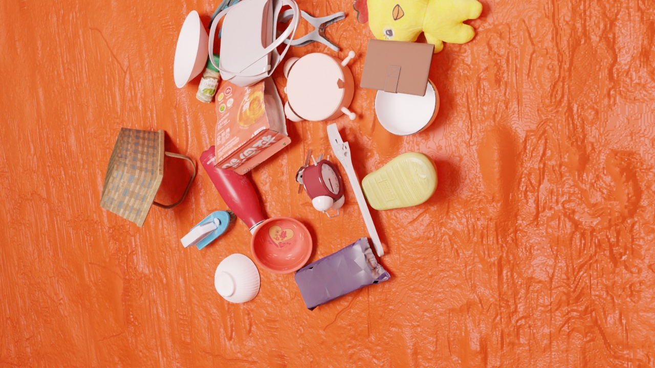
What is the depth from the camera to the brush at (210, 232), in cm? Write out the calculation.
Edge pixels: (184, 247), (232, 211)
Real size across the line of sight ≈ 14.1 cm
Size in the image = √((232 - 184)² + (247 - 211)²) = 60 px
Focal length ≈ 470 px
Depth = focal length · real size / size in the image = 470 · 14.1 / 60 = 110.5 cm
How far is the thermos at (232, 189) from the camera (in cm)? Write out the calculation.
Edge pixels: (208, 148), (260, 223)
Real size across the line of sight ≈ 20.6 cm
Size in the image = √((260 - 208)² + (223 - 148)²) = 91 px
Depth = focal length · real size / size in the image = 470 · 20.6 / 91 = 106.4 cm
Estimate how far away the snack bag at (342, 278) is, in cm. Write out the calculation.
Edge pixels: (300, 291), (376, 258)
Real size across the line of sight ≈ 16.9 cm
Size in the image = √((376 - 300)² + (291 - 258)²) = 83 px
Depth = focal length · real size / size in the image = 470 · 16.9 / 83 = 95.7 cm
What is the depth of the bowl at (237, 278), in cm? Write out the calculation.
Edge pixels: (237, 253), (237, 303)
Real size across the line of sight ≈ 11.7 cm
Size in the image = 303 - 253 = 50 px
Depth = focal length · real size / size in the image = 470 · 11.7 / 50 = 110.0 cm
